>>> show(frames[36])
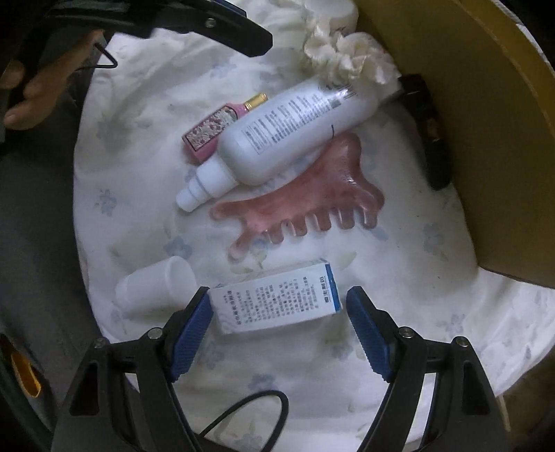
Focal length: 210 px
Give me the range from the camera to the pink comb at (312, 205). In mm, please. 104
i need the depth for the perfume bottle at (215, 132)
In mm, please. 105
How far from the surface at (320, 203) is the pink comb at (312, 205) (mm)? 4
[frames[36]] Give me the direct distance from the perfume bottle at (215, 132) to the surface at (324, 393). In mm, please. 168
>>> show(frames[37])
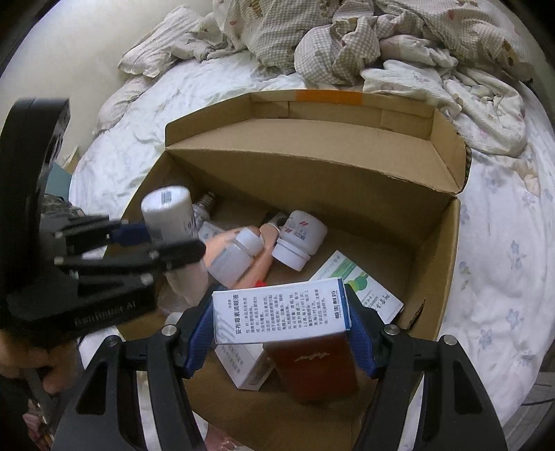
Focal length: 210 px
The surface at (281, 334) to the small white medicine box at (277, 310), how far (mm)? 11
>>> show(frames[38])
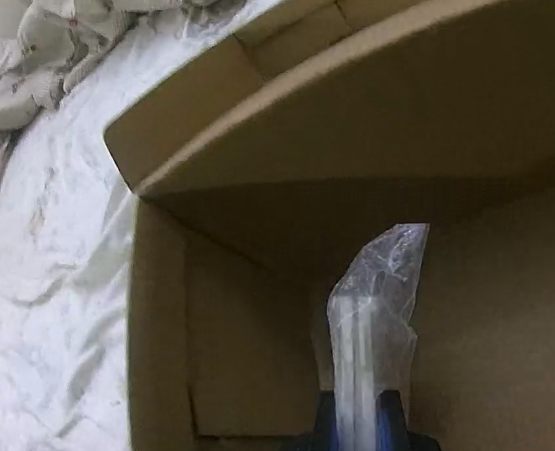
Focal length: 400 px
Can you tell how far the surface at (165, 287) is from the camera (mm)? 131
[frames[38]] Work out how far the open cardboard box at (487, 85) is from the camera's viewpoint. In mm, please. 101
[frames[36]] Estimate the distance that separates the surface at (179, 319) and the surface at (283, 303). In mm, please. 49
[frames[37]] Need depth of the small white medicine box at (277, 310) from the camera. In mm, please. 86
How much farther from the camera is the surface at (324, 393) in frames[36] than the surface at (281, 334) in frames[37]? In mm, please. 22
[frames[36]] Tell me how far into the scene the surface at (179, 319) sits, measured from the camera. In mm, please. 79
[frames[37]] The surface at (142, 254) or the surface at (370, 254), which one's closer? surface at (142, 254)
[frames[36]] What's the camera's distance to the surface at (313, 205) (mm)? 104
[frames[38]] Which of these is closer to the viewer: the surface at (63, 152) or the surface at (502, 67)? surface at (502, 67)
